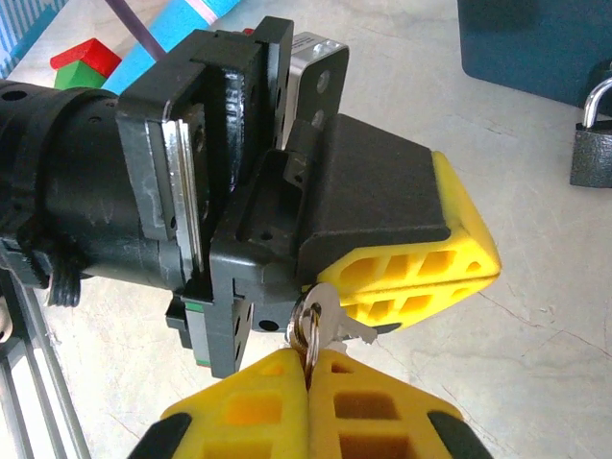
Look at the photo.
<question>Not the pixel distance, the real one: how far is point [98, 66] from point [102, 203]?</question>
<answer>Approximately 338 mm.</answer>
<question>Given point [98, 66] and point [442, 205], return the one farther from the camera.</question>
<answer>Point [98, 66] lies farther out.</answer>
<question>How far is point [428, 248] from me, looking through this camera?</question>
<answer>It's 94 mm away.</answer>
